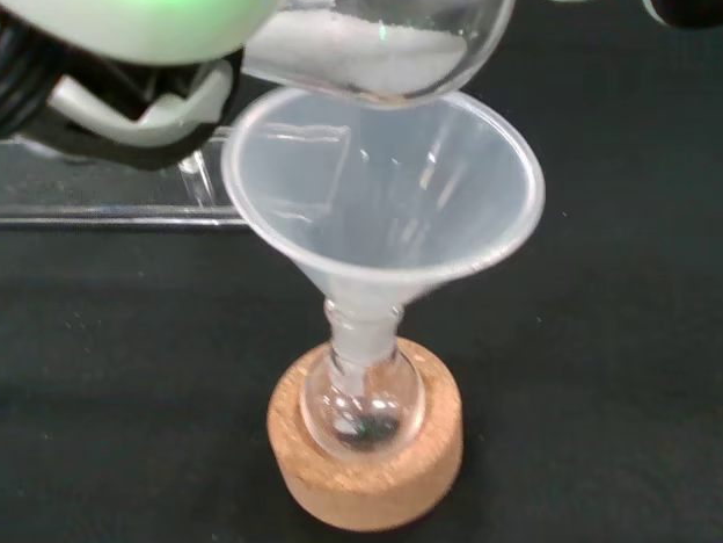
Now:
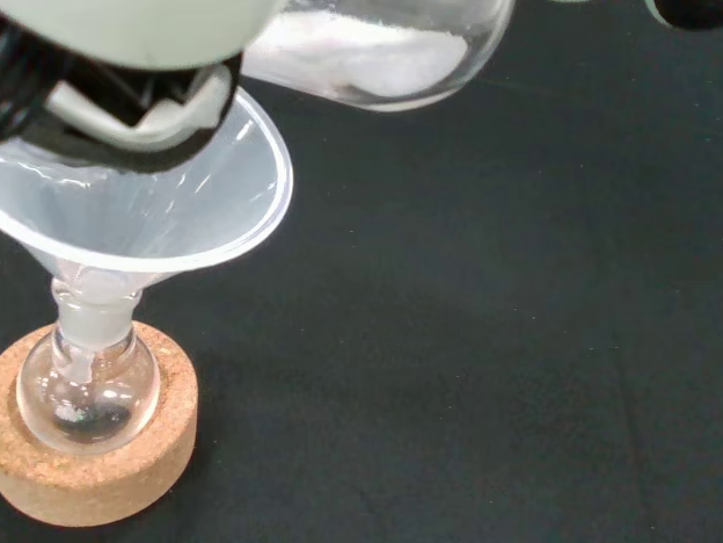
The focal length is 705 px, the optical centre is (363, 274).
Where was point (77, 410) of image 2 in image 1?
[357, 421]
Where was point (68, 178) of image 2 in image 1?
[323, 212]
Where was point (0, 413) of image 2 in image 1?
[290, 433]
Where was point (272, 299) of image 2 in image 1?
[502, 292]
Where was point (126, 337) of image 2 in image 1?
[391, 350]
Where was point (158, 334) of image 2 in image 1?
[408, 343]
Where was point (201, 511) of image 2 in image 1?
[483, 505]
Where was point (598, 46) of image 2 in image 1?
out of view
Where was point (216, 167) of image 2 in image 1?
[454, 174]
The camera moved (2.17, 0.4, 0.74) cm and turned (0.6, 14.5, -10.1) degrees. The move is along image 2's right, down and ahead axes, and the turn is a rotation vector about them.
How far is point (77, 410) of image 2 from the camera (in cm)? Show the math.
Match in image 1: (357, 421)
Lens distortion: small
Corrected for the turn = (357, 421) rotated by (-0.6, -14.5, 10.1) degrees = (147, 415)
Shift in x = 147 - 77 = 70 px
Pixels from centre = 147 - 363 = -216 px
Depth = (focal length * move right - pixels from centre * move ahead) / shift = (705 * 2.17 - (-216) * 0.74) / 70 = (1529.85 - (-159.84)) / 70 = 1689.69 / 70 = 24.1 cm
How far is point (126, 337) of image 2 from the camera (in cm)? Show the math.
Match in image 1: (391, 350)
Lens distortion: small
Corrected for the turn = (391, 350) rotated by (-0.6, -14.5, 10.1) degrees = (196, 347)
Shift in x = 196 - 126 = 70 px
Pixels from centre = 196 - 363 = -167 px
Depth = (focal length * move right - pixels from centre * move ahead) / shift = (705 * 2.17 - (-167) * 0.74) / 70 = (1529.85 - (-123.58)) / 70 = 1653.43 / 70 = 23.6 cm
